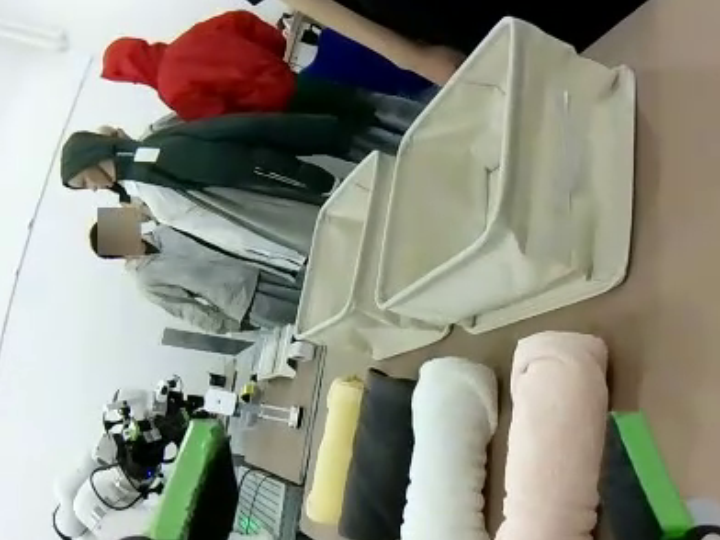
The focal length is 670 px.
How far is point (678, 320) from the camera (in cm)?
46.7
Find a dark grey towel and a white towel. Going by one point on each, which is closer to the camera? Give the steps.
Dark grey towel: pixel (382, 447), depth ≈ 78.1 cm
White towel: pixel (456, 393), depth ≈ 63.2 cm
Depths: 63.2 < 78.1
Closer: white towel
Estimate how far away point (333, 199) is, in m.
1.017
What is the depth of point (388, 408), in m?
0.790
